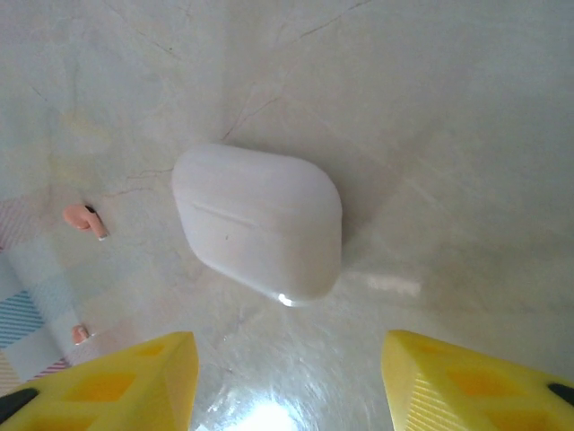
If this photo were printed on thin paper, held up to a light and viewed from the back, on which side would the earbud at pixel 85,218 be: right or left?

right

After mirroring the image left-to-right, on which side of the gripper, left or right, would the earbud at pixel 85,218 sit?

right

